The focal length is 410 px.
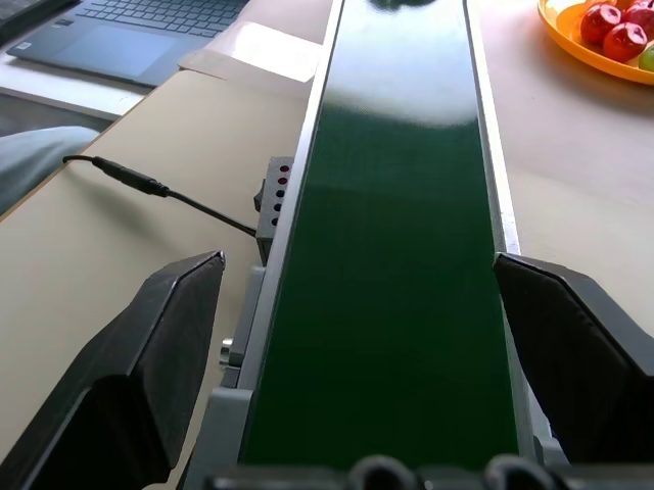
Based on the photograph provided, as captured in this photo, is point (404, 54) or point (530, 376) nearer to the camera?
point (530, 376)

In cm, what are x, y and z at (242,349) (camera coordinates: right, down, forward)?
(-2.6, 3.3, 12.8)

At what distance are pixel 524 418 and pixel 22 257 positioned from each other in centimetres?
25.2

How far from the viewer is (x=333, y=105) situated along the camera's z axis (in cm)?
18.7

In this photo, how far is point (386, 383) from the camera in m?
0.120

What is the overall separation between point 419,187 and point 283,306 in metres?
0.074

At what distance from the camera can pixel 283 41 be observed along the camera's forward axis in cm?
35.9

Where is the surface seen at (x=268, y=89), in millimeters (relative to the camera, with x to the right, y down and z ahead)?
(-45, -124, 315)

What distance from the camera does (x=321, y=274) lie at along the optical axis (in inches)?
5.59

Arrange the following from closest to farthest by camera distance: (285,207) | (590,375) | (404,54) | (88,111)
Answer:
(590,375) < (285,207) < (404,54) < (88,111)

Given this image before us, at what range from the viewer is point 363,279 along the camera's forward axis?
140 mm

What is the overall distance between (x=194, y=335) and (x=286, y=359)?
1.99 inches

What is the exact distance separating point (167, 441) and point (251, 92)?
0.960 ft

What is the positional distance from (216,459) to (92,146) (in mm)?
254

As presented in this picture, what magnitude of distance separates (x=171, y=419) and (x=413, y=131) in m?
0.151

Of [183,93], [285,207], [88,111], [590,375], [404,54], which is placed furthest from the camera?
[88,111]

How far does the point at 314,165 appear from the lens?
0.566ft

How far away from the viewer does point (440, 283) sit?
13.9 cm

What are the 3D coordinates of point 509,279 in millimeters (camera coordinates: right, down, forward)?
(44, 8, 95)

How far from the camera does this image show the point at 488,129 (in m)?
0.190

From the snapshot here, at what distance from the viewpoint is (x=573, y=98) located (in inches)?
12.33

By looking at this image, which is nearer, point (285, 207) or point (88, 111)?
point (285, 207)

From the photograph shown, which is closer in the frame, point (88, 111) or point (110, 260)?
point (110, 260)
